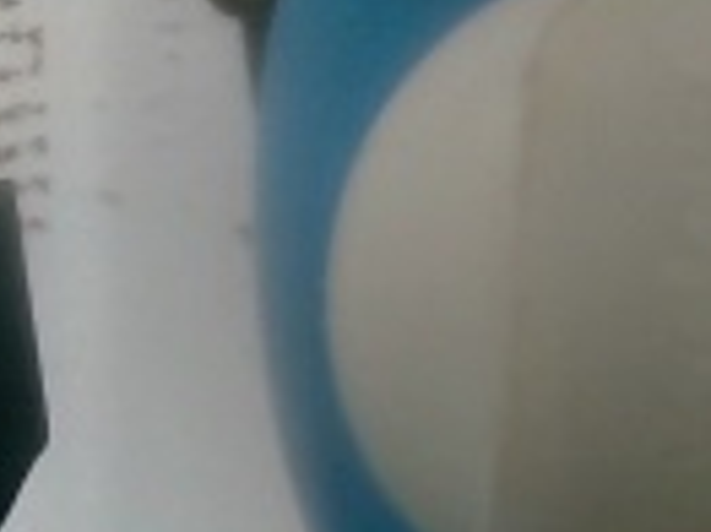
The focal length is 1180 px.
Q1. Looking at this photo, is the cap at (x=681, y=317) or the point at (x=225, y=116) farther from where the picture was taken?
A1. point at (x=225, y=116)

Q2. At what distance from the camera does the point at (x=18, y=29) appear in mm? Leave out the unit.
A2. 354

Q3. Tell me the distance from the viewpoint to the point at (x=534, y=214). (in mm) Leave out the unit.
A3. 49

